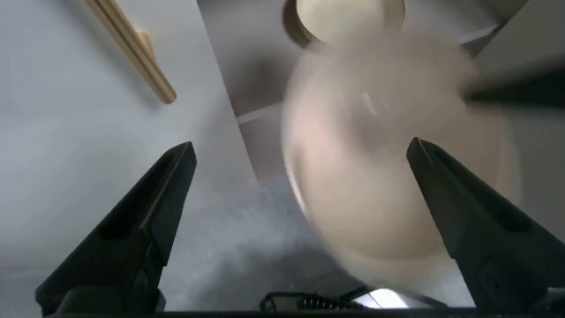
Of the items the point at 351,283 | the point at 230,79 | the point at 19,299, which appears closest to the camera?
the point at 230,79

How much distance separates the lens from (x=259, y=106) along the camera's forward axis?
0.322 meters

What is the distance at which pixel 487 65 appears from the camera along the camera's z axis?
1.321ft

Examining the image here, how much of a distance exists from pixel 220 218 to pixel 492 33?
0.588 meters

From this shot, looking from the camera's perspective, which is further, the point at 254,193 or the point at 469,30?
the point at 254,193

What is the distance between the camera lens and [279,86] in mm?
329

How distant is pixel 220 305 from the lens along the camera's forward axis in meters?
0.613

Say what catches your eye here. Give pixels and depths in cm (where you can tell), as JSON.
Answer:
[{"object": "small dish", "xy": [347, 16], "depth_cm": 36.9}, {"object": "bowl", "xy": [387, 168]}]

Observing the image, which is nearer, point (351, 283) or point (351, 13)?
point (351, 13)

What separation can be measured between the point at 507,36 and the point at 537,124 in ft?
0.408

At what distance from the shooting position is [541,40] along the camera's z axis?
0.332m

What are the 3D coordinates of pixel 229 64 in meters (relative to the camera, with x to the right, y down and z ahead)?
(-0.061, -0.114, 0.335)

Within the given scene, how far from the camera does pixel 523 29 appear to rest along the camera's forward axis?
0.344 meters

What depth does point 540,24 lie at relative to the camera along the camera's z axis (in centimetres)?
32.7

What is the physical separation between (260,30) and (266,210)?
0.417 metres

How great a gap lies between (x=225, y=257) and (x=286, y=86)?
44.5 centimetres

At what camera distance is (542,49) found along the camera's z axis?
33.7cm

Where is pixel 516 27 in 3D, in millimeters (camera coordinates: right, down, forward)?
(289, -165, 350)
